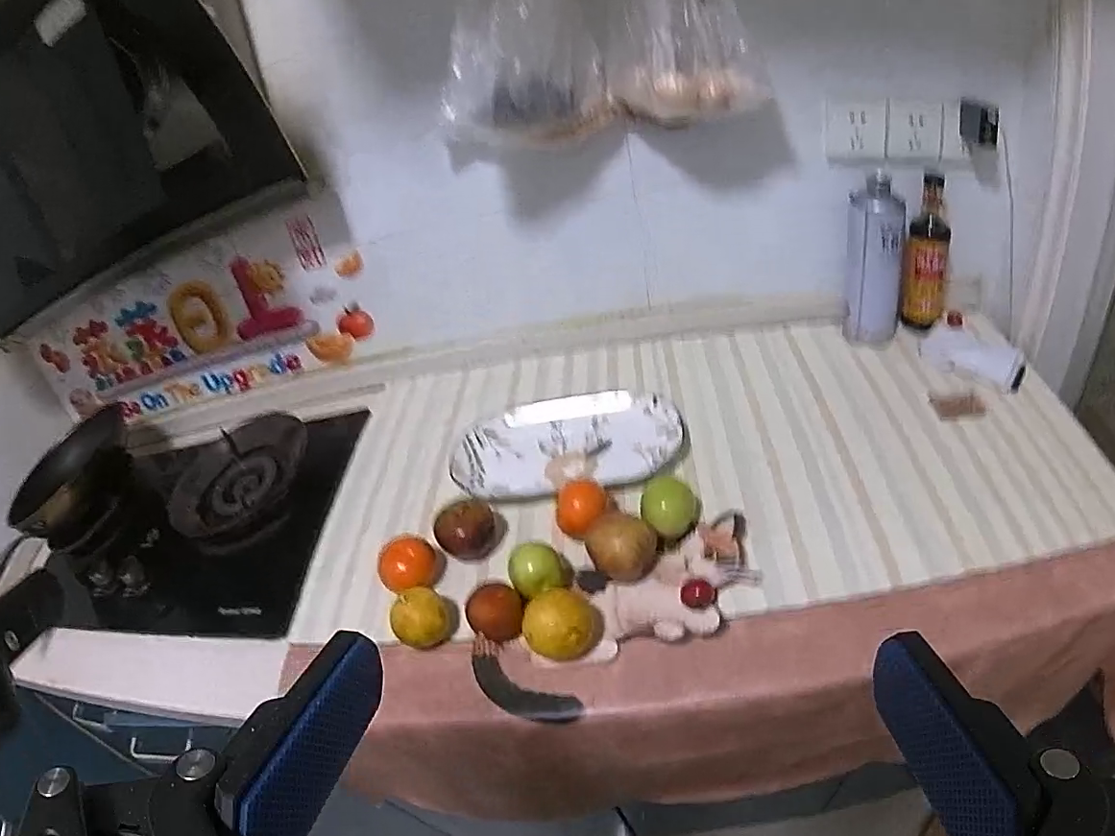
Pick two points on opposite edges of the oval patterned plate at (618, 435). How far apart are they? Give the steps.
Real size ≈ 28.1 cm
Opposite edges: (451, 460), (684, 428)
Apparent size = √((684 - 451)² + (460 - 428)²) = 235 px
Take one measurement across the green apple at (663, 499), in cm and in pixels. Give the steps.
Real size ≈ 6.2 cm
Opposite edges: (647, 483), (692, 528)
Apparent size = √((692 - 647)² + (528 - 483)²) = 64 px
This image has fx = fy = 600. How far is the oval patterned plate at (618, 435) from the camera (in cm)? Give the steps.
Depth = focal length × real size / apparent size = 600 × 28.1 / 235 = 71.7 cm
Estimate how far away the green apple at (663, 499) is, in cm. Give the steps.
Depth = focal length × real size / apparent size = 600 × 6.2 / 64 = 58.1 cm
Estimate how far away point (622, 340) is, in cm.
86.6
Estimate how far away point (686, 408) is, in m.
0.743
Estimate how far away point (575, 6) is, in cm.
48.8
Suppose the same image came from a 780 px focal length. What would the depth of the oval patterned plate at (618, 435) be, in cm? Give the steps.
Depth = focal length × real size / apparent size = 780 × 28.1 / 235 = 93.3 cm
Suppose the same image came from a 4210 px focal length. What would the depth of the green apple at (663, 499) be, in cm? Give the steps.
Depth = focal length × real size / apparent size = 4210 × 6.2 / 64 = 407.8 cm
